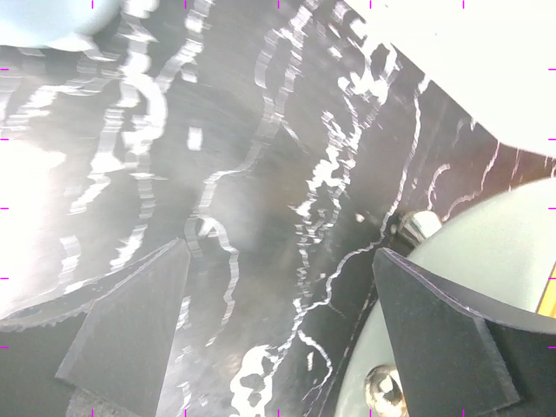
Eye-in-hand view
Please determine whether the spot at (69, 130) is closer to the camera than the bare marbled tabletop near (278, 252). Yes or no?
yes
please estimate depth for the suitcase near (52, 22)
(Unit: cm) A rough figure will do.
11
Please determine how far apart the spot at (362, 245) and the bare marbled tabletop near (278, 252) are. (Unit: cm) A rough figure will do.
5
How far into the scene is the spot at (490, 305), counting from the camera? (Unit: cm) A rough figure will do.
8
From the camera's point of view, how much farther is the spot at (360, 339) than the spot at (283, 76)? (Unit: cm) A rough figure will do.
4
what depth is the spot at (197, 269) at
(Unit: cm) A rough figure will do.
17
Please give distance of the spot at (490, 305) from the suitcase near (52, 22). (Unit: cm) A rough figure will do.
15
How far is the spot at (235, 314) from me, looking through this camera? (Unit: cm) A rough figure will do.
18
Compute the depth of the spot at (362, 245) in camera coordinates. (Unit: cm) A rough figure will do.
20
